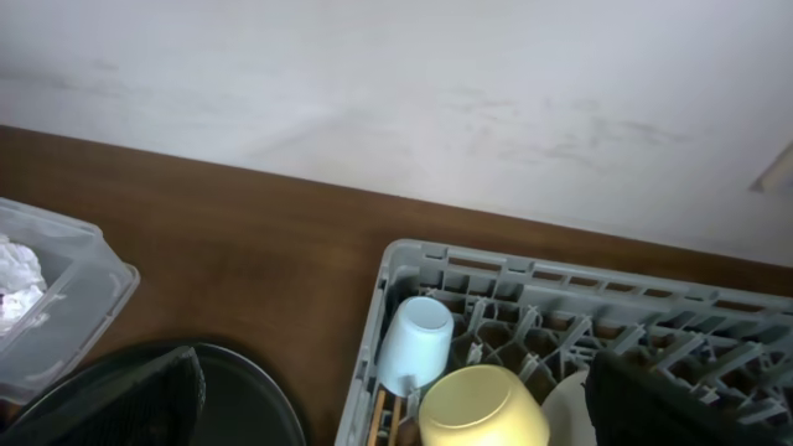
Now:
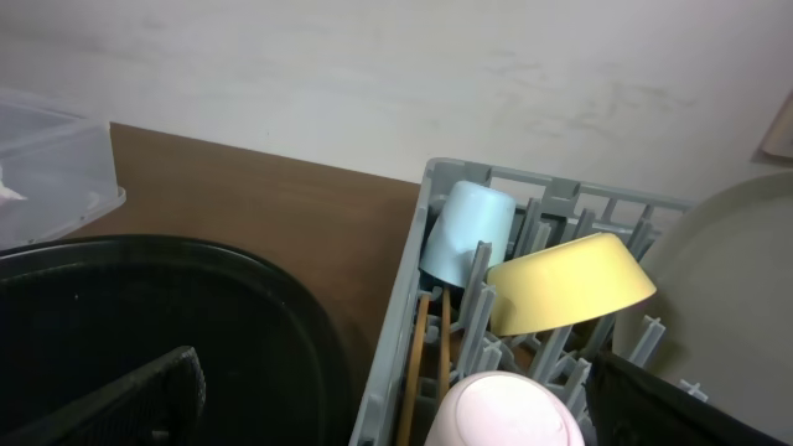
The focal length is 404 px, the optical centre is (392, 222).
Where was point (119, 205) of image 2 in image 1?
[136, 286]
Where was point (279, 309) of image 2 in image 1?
[269, 404]
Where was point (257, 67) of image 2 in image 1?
[220, 101]
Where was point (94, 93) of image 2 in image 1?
[82, 121]
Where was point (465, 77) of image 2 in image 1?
[431, 111]
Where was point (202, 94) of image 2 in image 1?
[178, 123]
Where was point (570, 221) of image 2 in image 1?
[527, 287]
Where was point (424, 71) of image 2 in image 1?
[388, 105]
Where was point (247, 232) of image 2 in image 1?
[241, 303]
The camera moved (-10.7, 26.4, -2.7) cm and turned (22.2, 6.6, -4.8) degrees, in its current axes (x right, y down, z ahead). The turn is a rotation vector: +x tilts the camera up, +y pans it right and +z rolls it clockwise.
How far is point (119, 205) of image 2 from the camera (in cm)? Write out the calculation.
In image 1: (136, 286)
Lens distortion: small
Corrected for the turn = (136, 286) rotated by (-22.2, -6.6, 4.8) degrees = (5, 451)
Shift in y = 451 - 205 = 246 px
Pixels from centre = 451 - 222 = 229 px
Depth = (focal length × move down - pixels from centre × move ahead) / shift = (404 × 26.4 - 229 × (-2.7)) / 246 = (10665.6 - (-618.3)) / 246 = 11283.9 / 246 = 45.9 cm
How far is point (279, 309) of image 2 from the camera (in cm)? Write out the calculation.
In image 1: (269, 404)
Lens distortion: small
Corrected for the turn = (269, 404) rotated by (-22.2, -6.6, 4.8) degrees = (136, 647)
Shift in y = 647 - 309 = 338 px
Pixels from centre = 647 - 222 = 425 px
Depth = (focal length × move down - pixels from centre × move ahead) / shift = (404 × 26.4 - 425 × (-2.7)) / 338 = (10665.6 - (-1147.5)) / 338 = 11813.1 / 338 = 35.0 cm
